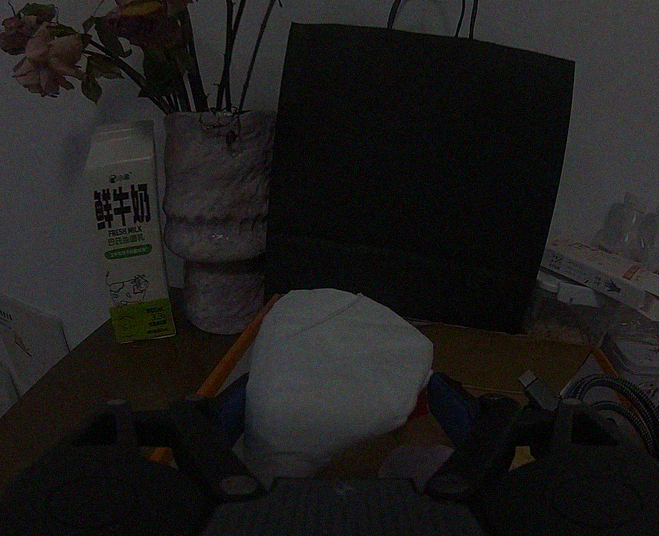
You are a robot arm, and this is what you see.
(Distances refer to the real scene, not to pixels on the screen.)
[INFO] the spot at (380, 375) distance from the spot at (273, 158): 238 mm.
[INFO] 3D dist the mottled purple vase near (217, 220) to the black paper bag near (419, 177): 186 mm.
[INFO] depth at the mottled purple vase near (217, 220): 327 mm.
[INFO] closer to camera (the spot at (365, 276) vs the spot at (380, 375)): The spot at (380, 375).
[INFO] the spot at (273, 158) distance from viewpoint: 310 mm.
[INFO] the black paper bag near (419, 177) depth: 289 mm.
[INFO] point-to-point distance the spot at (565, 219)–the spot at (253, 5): 463 mm.
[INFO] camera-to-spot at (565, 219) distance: 369 mm.
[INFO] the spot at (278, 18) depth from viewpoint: 353 mm.
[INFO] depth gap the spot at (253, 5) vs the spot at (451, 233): 53 mm.
